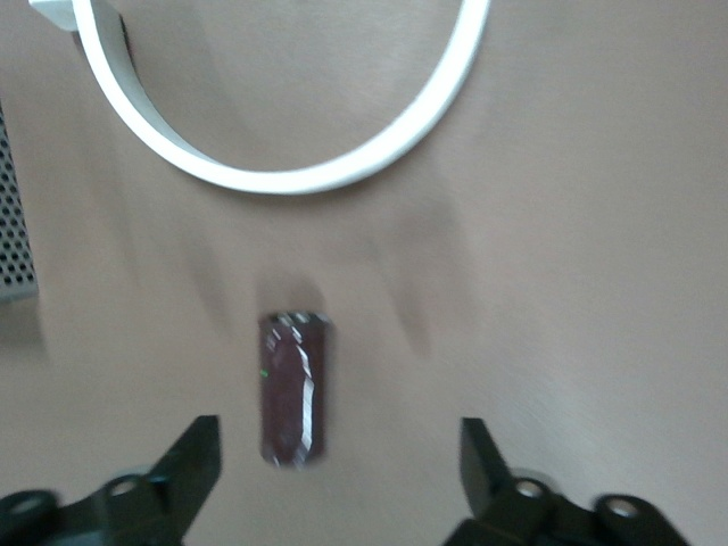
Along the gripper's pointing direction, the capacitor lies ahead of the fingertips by two centimetres.
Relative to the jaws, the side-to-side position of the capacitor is two centimetres to the left.
